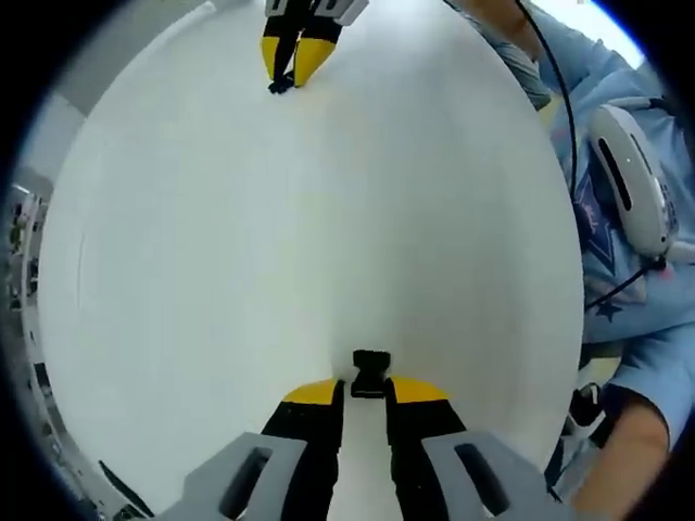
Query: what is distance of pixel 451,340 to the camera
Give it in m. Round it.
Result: 0.14
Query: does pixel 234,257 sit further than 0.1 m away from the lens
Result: Yes
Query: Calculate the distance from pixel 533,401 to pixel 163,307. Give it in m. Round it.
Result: 0.32
